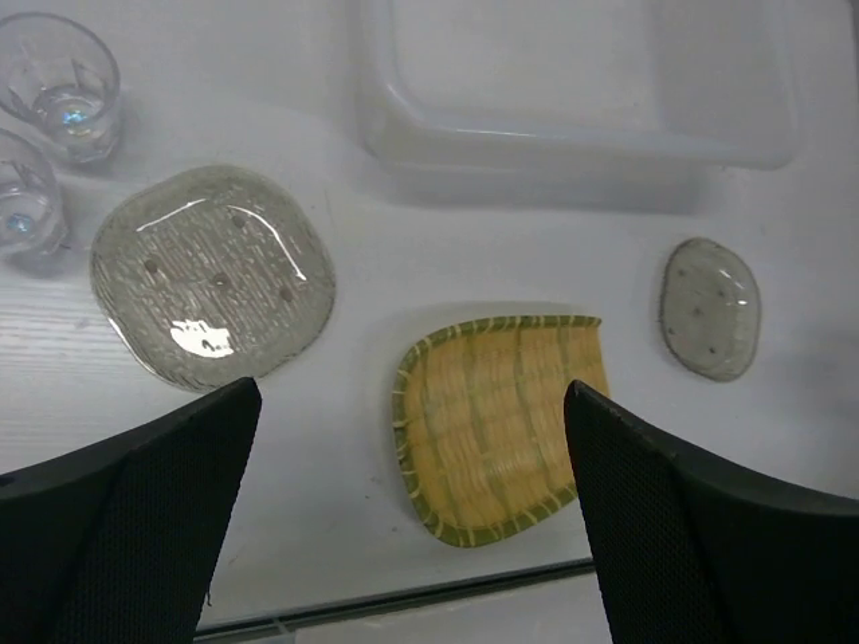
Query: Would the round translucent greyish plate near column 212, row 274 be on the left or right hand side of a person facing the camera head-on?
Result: Right.
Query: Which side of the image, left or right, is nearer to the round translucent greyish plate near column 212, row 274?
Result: Left.
